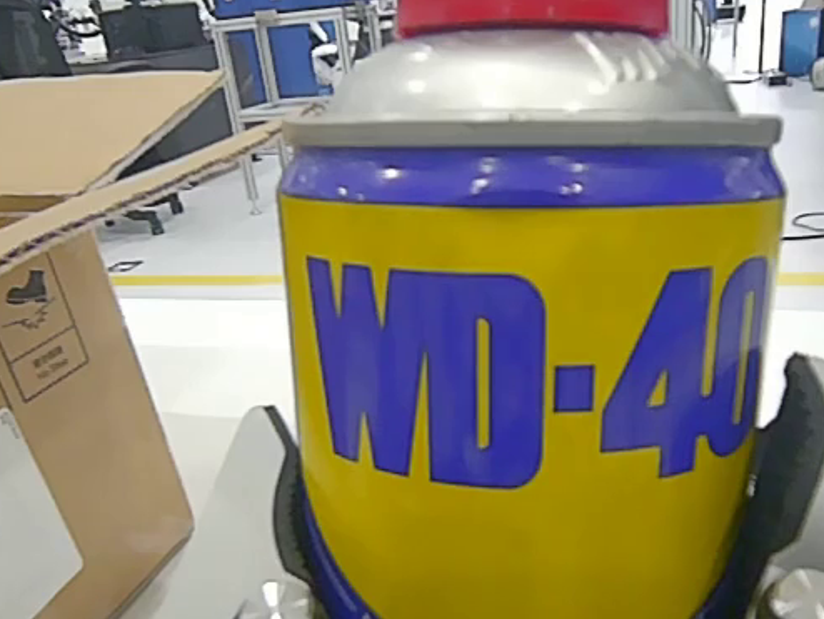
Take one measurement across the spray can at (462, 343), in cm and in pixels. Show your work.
Actual size ≈ 5.3 cm
Opposite edges: (295, 357), (765, 319)
Size in the image = √((765 - 295)² + (357 - 319)²) = 472 px
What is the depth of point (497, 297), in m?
0.078
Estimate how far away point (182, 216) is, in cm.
365.5
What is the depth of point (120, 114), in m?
0.353
